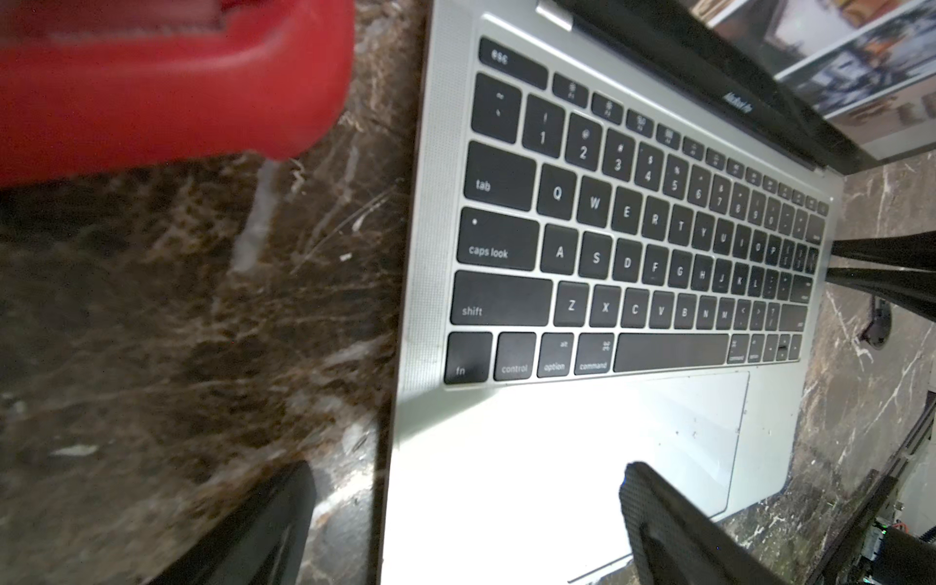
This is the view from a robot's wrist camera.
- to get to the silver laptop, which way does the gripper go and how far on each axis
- 2.5 in right; 2.4 in up; 2.8 in forward.
